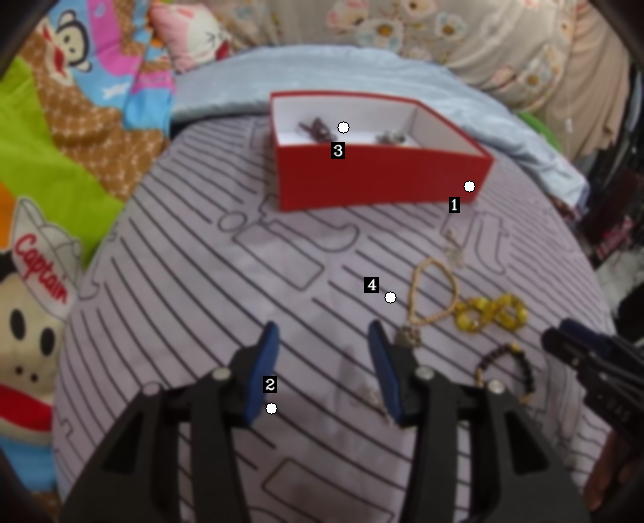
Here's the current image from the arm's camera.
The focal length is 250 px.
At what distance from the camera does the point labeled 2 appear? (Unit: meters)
0.124 m

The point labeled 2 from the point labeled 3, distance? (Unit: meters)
0.357 m

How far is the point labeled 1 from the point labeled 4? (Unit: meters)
0.166 m

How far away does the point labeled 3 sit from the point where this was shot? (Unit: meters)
0.330 m

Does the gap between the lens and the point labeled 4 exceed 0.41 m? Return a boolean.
false

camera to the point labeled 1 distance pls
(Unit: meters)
0.228 m

